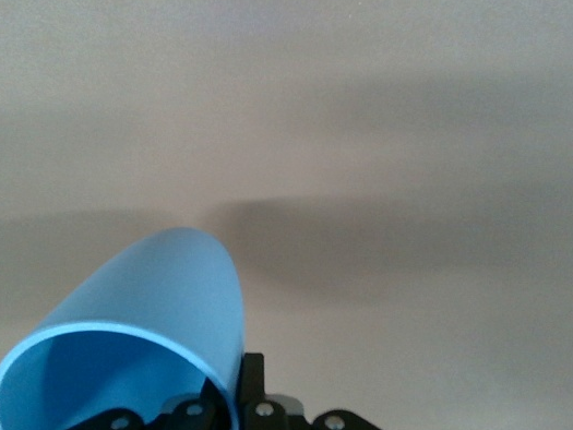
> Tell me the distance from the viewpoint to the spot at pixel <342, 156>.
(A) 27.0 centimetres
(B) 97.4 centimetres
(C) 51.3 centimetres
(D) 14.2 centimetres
A
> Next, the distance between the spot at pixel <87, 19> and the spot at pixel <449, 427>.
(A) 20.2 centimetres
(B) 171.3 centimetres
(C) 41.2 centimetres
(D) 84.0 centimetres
C
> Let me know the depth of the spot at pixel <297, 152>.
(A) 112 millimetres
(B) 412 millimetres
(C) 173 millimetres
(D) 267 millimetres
D
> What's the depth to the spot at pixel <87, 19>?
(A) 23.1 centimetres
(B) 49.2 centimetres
A
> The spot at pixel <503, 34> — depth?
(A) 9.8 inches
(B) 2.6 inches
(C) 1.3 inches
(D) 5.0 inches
A
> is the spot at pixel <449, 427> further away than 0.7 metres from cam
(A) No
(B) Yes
A
